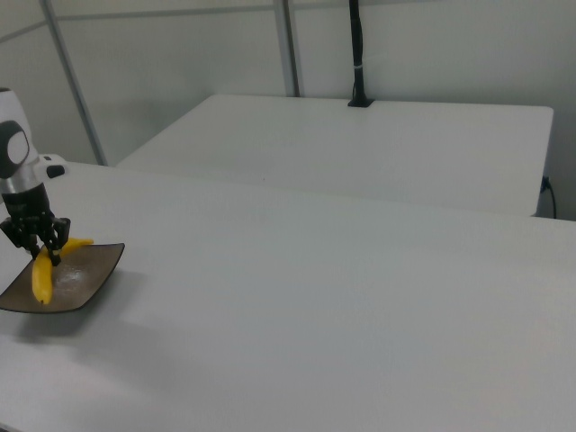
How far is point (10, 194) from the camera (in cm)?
100.8
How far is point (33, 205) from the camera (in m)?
1.017
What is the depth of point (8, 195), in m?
1.005
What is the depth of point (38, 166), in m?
0.996
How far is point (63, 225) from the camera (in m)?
1.052
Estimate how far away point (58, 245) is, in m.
1.073
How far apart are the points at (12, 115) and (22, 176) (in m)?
0.112
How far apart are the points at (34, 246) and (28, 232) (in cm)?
4.3
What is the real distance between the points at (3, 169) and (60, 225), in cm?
19.4
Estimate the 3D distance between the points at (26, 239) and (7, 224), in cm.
4.8
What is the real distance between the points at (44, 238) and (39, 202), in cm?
8.1
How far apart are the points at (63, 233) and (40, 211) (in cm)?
6.2
